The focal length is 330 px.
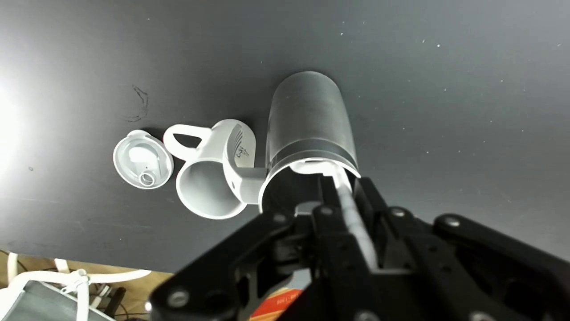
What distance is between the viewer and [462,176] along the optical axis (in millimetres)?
502

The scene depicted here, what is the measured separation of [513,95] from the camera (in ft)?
1.425

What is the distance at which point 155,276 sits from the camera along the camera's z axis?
1706 millimetres

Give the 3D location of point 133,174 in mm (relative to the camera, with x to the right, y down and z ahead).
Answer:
(-235, 18, 500)

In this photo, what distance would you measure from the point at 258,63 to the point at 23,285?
124.1 centimetres

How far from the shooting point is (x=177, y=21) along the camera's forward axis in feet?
1.314

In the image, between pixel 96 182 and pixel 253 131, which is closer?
pixel 253 131

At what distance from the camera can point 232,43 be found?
0.411m

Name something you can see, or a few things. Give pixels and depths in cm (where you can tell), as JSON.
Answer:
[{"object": "white mug", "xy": [207, 187], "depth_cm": 41.8}, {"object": "clear lid", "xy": [142, 161]}]

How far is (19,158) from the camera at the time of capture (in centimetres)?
51.1

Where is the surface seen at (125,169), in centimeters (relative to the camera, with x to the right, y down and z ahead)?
(-24.4, 1.1, 49.5)

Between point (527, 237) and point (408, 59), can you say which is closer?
point (408, 59)

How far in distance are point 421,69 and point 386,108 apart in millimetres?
65

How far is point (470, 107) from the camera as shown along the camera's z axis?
44.5 cm

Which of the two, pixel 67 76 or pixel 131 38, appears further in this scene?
pixel 67 76

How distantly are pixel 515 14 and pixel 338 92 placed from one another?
22.2 centimetres

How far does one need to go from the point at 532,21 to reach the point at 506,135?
0.151m

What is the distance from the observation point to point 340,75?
0.428 metres
